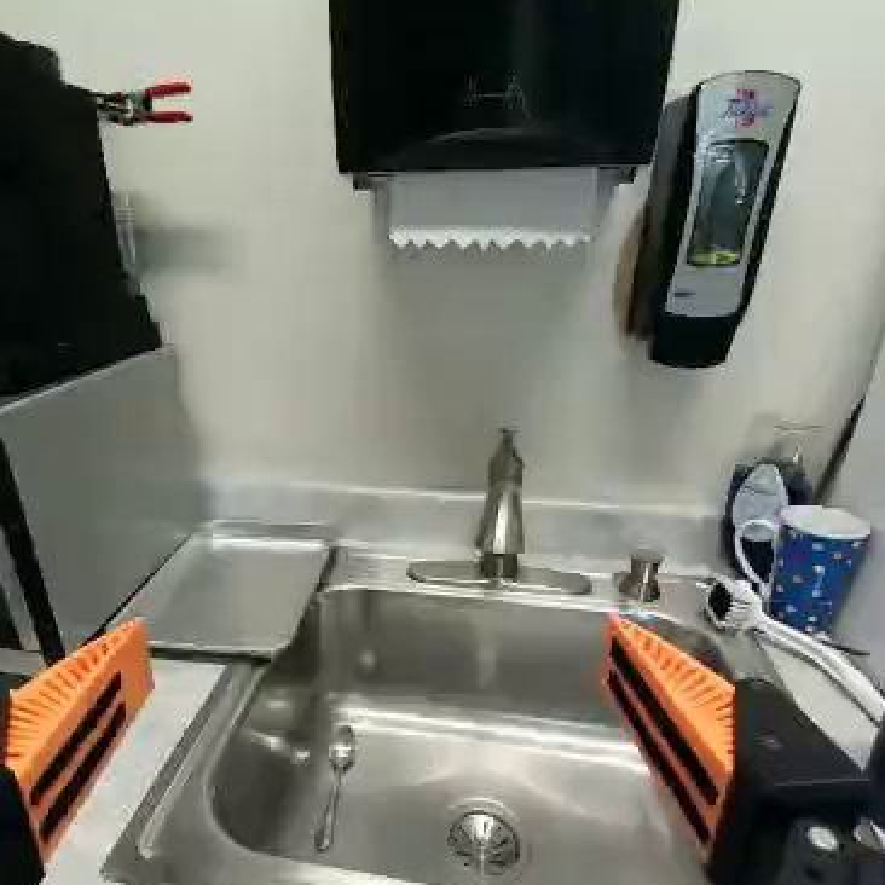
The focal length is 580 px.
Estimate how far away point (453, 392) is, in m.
0.843
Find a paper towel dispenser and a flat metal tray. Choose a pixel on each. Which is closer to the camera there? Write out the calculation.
Paper towel dispenser: at (506, 42), depth ≈ 48.2 cm
Flat metal tray: at (233, 593), depth ≈ 79.2 cm
Comparison: 48.2 < 79.2
Closer: paper towel dispenser
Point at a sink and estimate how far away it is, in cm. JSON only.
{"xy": [409, 731], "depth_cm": 83.8}
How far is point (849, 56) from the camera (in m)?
0.591
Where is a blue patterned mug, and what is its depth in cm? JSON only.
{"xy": [813, 571], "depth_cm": 67.0}
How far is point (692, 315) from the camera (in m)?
0.658
